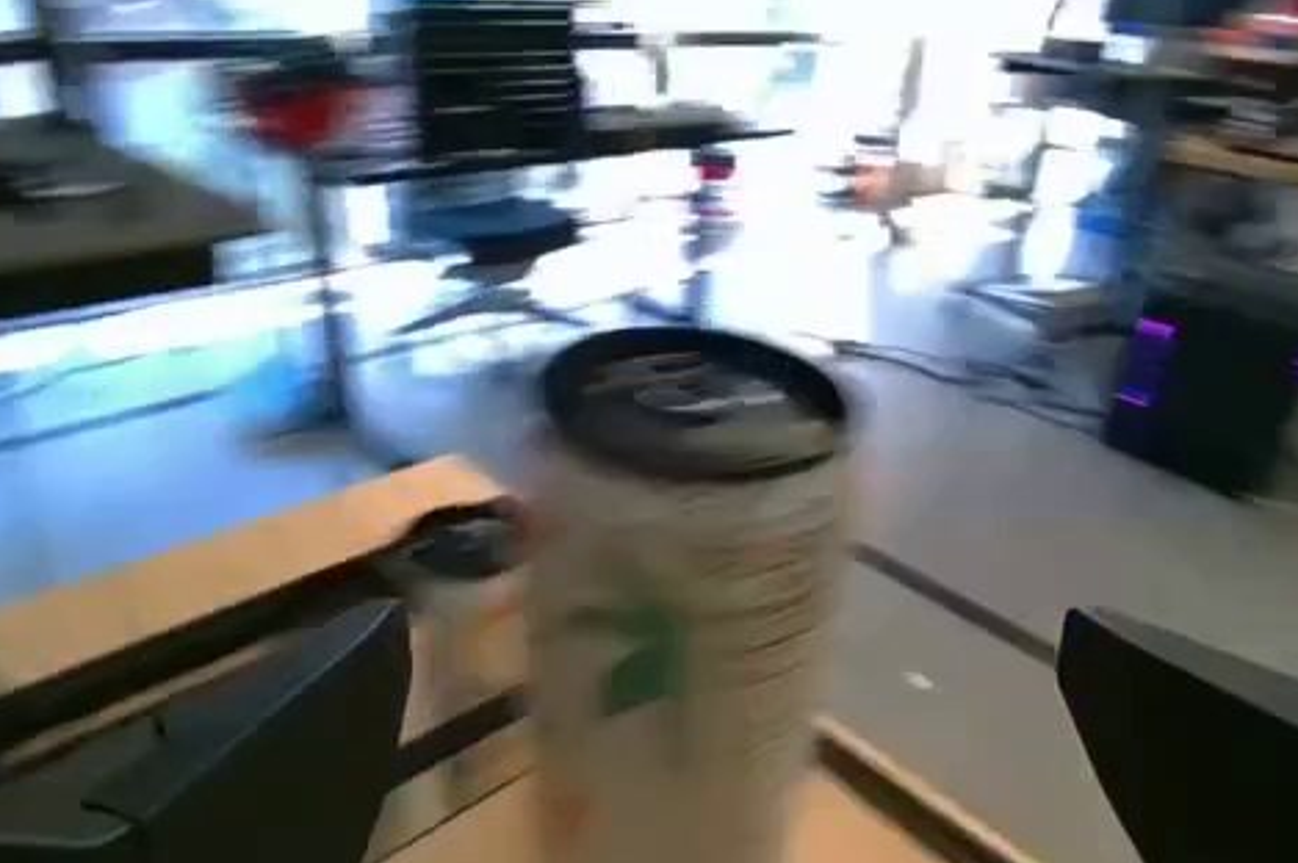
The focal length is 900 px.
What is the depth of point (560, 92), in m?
2.236
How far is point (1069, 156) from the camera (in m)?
3.348
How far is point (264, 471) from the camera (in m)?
2.309
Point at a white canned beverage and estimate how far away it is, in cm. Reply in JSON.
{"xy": [690, 496], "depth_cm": 15.8}
